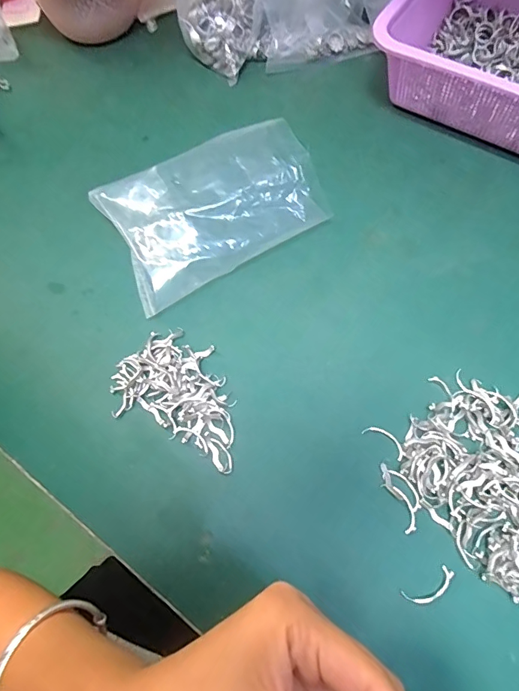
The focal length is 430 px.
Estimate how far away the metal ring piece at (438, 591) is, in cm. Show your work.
Edge pixels: (409, 602), (454, 572)
True span ≈ 3.6 cm
Span in pixels = √((454 - 409)² + (602 - 572)²) = 54 px
Depth = focal length × true span / span in pixels = 430 × 3.6 / 54 = 28.7 cm
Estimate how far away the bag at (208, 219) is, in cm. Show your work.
Edge pixels: (128, 248), (311, 160)
True span ≈ 18.9 cm
Span in pixels = √((311 - 128)² + (248 - 160)²) = 203 px
Depth = focal length × true span / span in pixels = 430 × 18.9 / 203 = 40.0 cm
